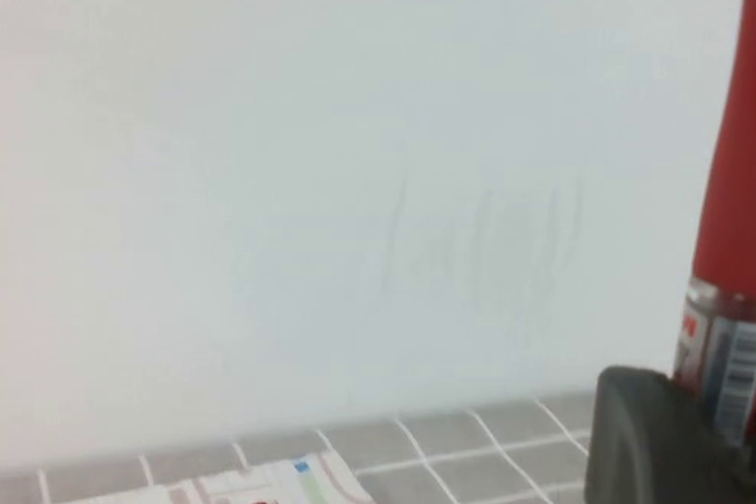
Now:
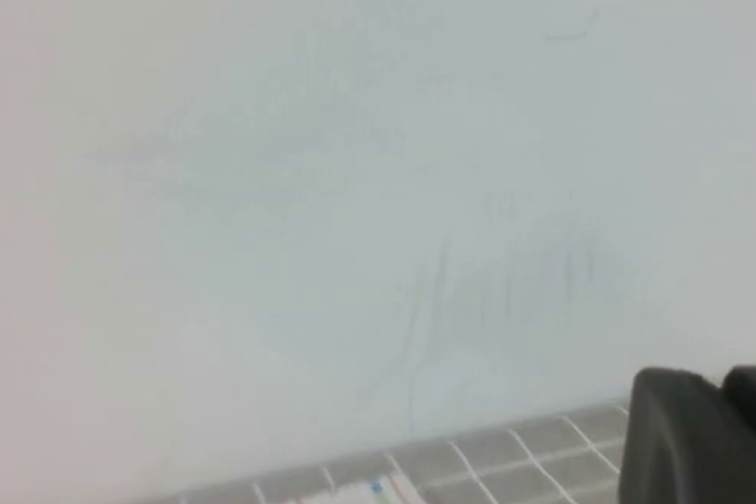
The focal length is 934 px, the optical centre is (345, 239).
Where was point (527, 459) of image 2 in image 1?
[492, 447]
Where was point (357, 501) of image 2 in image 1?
[276, 484]
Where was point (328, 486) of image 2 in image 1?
[238, 463]
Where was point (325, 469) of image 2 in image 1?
[235, 443]
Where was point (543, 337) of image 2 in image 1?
[521, 296]
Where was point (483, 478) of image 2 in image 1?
[436, 466]
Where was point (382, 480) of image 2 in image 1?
[310, 458]
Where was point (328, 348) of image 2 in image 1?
[252, 283]
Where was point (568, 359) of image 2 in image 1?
[547, 327]
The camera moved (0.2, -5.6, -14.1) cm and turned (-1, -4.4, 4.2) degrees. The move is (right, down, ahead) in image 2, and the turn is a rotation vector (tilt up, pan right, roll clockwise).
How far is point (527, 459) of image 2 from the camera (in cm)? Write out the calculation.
Same point in image 1: (492, 447)
Lens distortion: small
Without the rotation = (492, 447) rotated by (1, 4.4, -4.2) degrees = (580, 419)
Parallax in x = 580 - 527 = 53 px
Pixels from centre = 580 - 345 = 235 px
Depth = (focal length × move right - pixels from centre × move ahead) / parallax = (934 × 0.2 - 235 × (-14.1)) / 53 = (186.8 - (-3313.5)) / 53 = 3500.3 / 53 = 66.0 cm
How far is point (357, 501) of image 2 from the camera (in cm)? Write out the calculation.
Same point in image 1: (276, 484)
Lens distortion: small
Without the rotation = (276, 484) rotated by (1, 4.4, -4.2) degrees = (365, 468)
Parallax in y = 468 - 501 = -33 px
Pixels from centre = 468 - 239 = 229 px
Depth = (focal length × move down - pixels from centre × move ahead) / parallax = (934 × (-5.6) - 229 × (-14.1)) / (-33) = (-5230.4 - (-3228.9)) / (-33) = -2001.5 / (-33) = 60.7 cm
